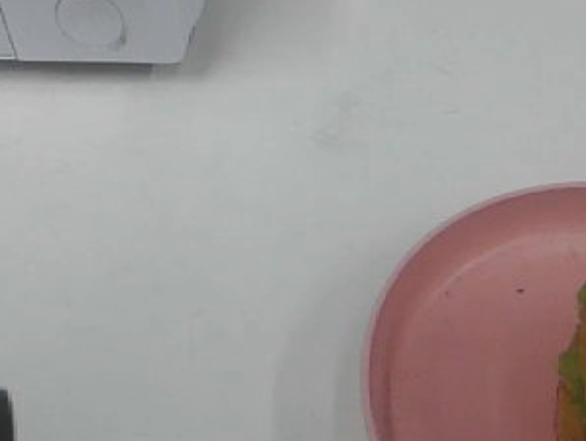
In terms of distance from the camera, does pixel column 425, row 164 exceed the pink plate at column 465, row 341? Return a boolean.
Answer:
True
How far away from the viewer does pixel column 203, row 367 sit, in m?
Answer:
0.414 m.
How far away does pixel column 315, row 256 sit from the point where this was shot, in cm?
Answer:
45.1 cm.
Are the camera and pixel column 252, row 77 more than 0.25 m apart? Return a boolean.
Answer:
True
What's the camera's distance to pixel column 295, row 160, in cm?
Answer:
49.4 cm.
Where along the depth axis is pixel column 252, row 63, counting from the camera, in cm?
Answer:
54.8 cm.
